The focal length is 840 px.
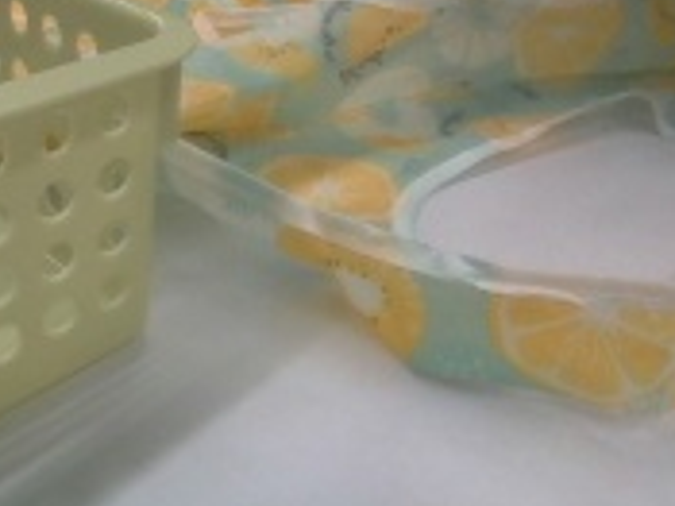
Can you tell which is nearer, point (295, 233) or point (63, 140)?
point (63, 140)

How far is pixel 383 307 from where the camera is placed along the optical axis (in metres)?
0.212

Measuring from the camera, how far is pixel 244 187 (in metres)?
0.221

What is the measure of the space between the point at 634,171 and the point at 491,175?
5.6 centimetres

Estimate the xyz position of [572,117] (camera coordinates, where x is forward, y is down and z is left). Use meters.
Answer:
(0.352, -0.055, -0.094)

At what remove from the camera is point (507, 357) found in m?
0.208

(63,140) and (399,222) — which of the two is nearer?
(63,140)

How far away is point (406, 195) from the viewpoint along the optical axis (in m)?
0.287

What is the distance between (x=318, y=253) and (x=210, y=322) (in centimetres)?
3.7

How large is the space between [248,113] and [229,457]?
0.505 ft

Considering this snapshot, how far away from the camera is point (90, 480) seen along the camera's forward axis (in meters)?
0.177

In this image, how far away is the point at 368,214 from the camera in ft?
0.902

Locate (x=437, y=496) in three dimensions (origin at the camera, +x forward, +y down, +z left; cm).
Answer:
(18.8, 5.4, -2.2)

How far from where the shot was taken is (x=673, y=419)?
218 mm

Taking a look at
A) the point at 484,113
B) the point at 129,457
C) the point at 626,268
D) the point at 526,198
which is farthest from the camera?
the point at 484,113

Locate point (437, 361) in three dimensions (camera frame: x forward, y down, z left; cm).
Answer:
(21.4, 2.7, -2.4)

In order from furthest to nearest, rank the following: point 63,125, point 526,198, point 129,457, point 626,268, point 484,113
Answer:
1. point 484,113
2. point 526,198
3. point 626,268
4. point 129,457
5. point 63,125

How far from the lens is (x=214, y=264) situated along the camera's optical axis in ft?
0.810

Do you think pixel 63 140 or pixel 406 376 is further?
pixel 406 376

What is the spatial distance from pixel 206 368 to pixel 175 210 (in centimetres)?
7.4

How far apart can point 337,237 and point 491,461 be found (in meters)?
0.064

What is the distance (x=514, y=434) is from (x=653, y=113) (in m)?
0.203

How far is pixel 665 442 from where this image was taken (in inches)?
8.32
